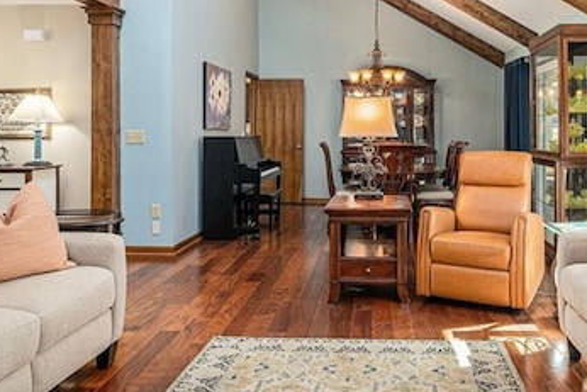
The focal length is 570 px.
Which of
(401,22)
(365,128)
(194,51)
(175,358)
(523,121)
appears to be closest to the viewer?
(175,358)

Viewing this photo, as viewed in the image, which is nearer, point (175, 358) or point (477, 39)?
point (175, 358)

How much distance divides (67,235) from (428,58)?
289 inches

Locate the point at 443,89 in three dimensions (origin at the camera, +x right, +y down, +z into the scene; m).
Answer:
(2.47, -1.75, 9.10)

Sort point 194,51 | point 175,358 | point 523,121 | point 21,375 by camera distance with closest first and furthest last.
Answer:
1. point 21,375
2. point 175,358
3. point 194,51
4. point 523,121

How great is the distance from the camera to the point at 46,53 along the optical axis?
6.22 metres

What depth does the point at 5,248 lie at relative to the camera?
8.42 feet

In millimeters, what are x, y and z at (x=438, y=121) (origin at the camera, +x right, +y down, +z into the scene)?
(2399, -1230, 9212)

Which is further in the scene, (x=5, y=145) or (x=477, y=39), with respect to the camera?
(x=477, y=39)

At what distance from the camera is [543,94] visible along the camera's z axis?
212 inches

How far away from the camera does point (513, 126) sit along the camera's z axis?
8.03 meters

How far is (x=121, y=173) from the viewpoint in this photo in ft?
17.5

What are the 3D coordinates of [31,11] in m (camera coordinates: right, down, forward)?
(-2.72, -1.95, 6.15)

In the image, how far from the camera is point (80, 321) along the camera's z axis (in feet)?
8.30

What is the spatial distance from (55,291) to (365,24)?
7.56m

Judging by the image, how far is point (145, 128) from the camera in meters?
5.31

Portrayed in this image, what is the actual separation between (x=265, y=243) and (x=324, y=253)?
0.78 metres

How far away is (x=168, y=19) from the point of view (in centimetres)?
518

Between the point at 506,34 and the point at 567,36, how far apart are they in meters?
2.37

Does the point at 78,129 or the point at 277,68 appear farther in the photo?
the point at 277,68

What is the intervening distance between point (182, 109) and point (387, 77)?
4169mm

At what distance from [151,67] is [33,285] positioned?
3.16 metres

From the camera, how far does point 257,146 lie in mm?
7103
